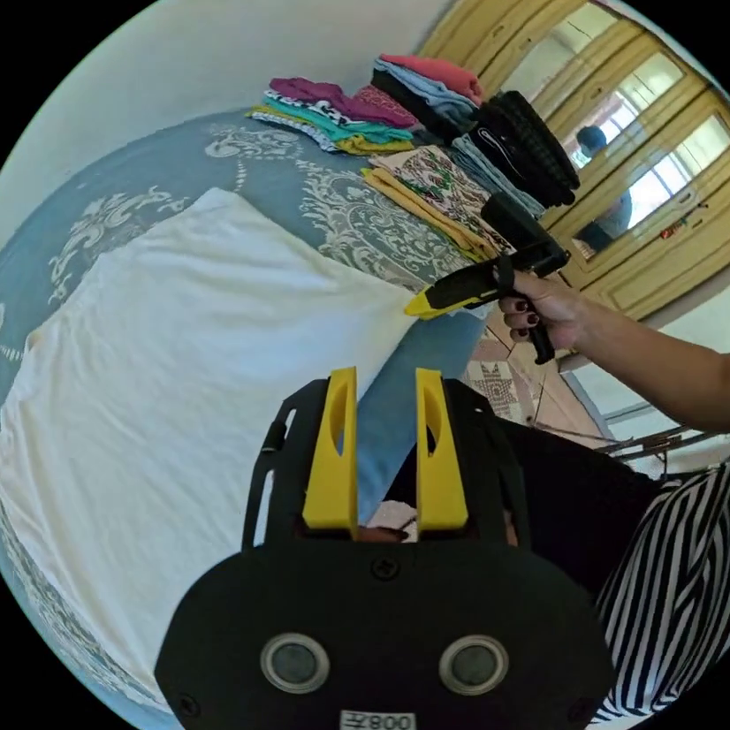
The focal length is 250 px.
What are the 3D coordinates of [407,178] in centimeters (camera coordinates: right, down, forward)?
(7.8, -37.2, 40.9)

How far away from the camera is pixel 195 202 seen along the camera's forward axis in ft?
0.91

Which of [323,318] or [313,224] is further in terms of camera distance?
[313,224]

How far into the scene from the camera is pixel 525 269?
225 mm

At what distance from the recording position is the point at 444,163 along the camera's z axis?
50.7 centimetres

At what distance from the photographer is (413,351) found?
0.30 meters

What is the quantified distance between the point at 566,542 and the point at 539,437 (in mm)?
125

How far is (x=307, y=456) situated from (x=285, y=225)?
0.35 m

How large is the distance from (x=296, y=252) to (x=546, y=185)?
75.2cm

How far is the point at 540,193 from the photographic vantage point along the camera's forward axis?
0.52m

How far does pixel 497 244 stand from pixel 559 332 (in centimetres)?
24.9

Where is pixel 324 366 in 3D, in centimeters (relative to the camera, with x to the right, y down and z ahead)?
(-3.8, 0.1, 23.5)

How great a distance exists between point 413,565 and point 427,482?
0.090ft

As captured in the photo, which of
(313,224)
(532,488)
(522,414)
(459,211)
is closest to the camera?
(532,488)

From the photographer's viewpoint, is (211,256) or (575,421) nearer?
(211,256)

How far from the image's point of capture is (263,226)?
28.8cm

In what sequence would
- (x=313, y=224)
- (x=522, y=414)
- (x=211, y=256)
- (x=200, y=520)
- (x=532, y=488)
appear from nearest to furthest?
(x=200, y=520) < (x=532, y=488) < (x=211, y=256) < (x=313, y=224) < (x=522, y=414)

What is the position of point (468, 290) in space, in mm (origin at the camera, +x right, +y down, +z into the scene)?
(105, -77, 232)

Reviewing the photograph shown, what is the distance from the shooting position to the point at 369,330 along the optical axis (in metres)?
0.26

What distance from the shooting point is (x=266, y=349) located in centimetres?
22.7

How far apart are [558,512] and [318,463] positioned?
24.8cm

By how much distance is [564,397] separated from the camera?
1254 mm

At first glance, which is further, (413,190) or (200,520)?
(413,190)
